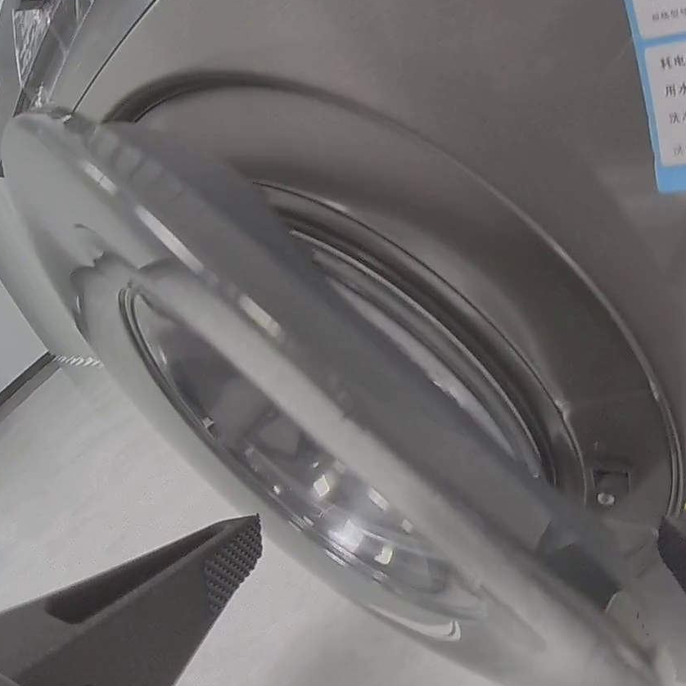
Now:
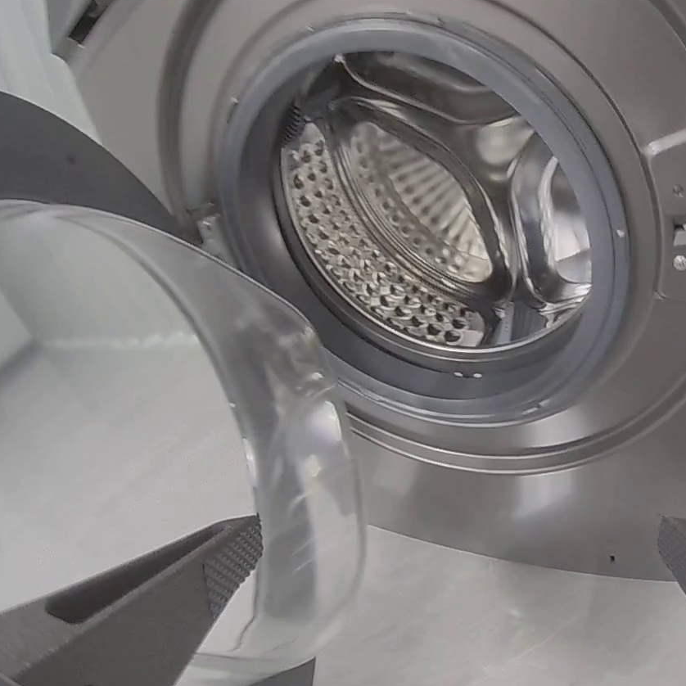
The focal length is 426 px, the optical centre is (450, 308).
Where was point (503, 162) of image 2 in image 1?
hidden
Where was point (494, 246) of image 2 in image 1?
hidden
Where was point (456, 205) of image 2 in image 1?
hidden
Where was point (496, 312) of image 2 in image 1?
hidden
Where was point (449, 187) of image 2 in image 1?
hidden
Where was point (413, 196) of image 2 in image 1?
hidden
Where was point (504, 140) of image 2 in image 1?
hidden
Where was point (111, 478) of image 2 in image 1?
[122, 506]
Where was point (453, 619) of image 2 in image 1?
out of view
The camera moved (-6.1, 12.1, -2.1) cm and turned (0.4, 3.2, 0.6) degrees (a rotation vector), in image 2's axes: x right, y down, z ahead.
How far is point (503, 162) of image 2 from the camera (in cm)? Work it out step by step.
In image 1: hidden, so can't triangulate
Depth ≈ 51.7 cm
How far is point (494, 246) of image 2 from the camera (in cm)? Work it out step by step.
In image 1: hidden, so can't triangulate
Depth ≈ 60.1 cm
